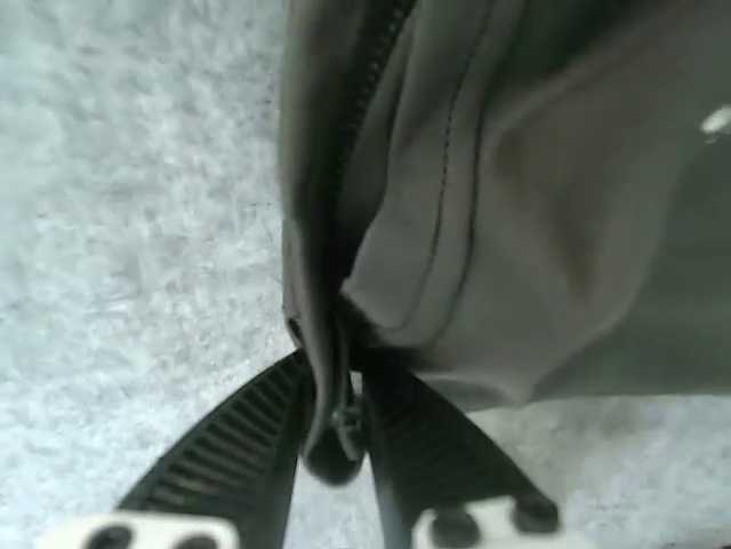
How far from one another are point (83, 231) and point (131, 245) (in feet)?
0.036

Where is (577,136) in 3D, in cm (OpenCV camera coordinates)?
(4.7, -3.0, 11.3)

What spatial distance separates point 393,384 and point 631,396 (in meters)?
0.111

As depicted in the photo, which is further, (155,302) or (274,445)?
(155,302)

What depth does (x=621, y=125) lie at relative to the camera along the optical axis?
0.112 m

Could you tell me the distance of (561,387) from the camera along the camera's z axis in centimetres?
16.0

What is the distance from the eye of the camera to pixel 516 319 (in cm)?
14.1

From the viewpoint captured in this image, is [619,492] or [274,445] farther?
[619,492]

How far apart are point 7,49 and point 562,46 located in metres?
0.107

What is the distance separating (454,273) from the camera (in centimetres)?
13.2

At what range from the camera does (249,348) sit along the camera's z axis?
15.3 centimetres

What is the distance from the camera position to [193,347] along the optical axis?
0.494 ft

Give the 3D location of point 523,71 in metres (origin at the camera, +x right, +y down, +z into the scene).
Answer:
(0.032, -0.041, 0.104)

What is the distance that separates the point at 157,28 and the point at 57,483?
0.556 ft

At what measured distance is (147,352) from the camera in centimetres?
15.1

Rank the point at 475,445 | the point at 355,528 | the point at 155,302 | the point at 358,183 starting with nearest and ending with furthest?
the point at 475,445 → the point at 358,183 → the point at 155,302 → the point at 355,528

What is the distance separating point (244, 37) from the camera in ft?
0.328

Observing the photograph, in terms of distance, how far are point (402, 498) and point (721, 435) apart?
0.597 ft

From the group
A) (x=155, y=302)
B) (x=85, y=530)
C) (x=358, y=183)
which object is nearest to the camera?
(x=85, y=530)

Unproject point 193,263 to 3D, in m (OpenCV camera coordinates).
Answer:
(-0.044, -0.003, 0.132)

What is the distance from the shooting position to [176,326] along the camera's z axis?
0.145 m

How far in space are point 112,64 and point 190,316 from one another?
0.067 meters

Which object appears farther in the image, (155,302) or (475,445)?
(155,302)
